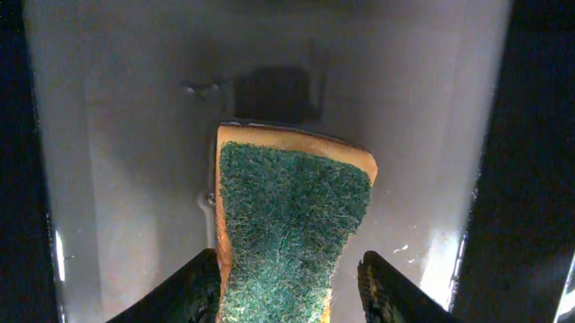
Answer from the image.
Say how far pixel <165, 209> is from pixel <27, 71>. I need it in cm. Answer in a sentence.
It comes to 6.7 cm.
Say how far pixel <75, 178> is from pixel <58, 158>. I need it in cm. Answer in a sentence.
It comes to 0.9 cm.
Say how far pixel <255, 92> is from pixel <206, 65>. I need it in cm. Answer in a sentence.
It comes to 2.0 cm.
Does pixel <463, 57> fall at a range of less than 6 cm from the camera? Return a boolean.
false
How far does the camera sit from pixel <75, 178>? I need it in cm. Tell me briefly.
Looks like 11.0 cm.
